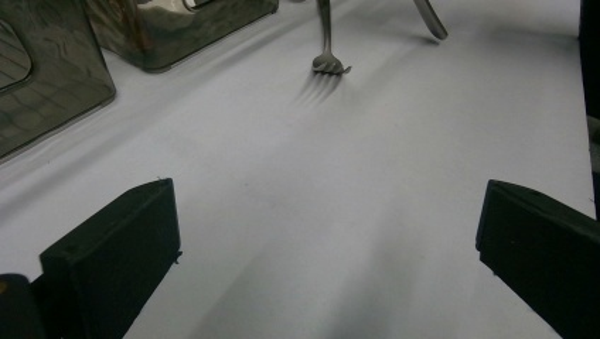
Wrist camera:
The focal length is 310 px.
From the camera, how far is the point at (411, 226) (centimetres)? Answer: ~15.2 centimetres
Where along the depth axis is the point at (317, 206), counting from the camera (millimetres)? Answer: ~153 millimetres
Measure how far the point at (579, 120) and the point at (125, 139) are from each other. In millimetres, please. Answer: ~312 millimetres
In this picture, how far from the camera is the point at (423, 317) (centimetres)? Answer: ~12.4 centimetres
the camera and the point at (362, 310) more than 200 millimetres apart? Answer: no
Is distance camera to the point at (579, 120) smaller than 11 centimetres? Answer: no
